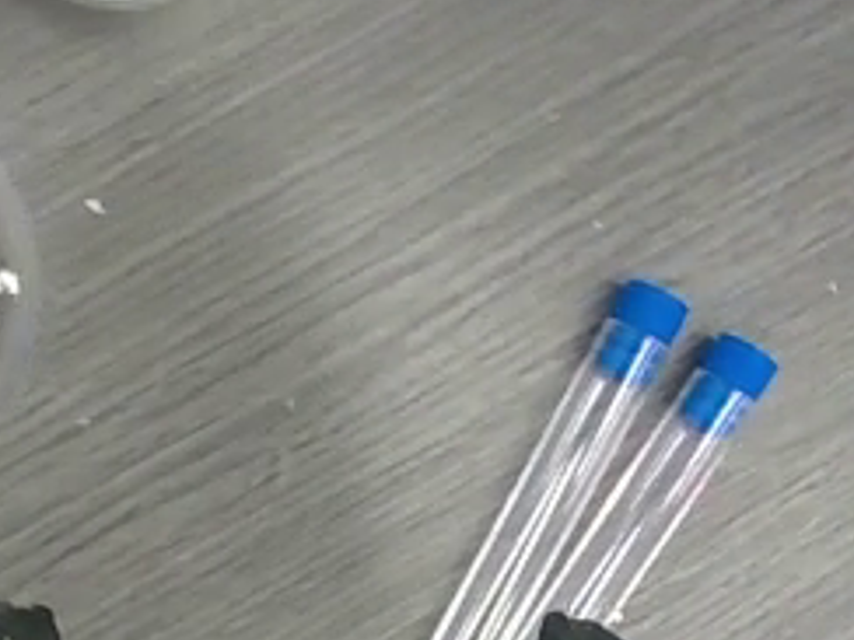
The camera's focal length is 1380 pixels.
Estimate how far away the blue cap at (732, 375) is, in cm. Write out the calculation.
Physical size ≈ 1.7 cm
Endpoints: (706, 428), (749, 344)
Size in pixels = sqrt((749 - 706)^2 + (428 - 344)^2) = 94 px
Depth = focal length * physical size / size in pixels = 1380 * 1.7 / 94 = 25.0 cm
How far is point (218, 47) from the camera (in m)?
0.244
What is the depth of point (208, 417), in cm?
25.1
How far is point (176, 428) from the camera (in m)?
0.251
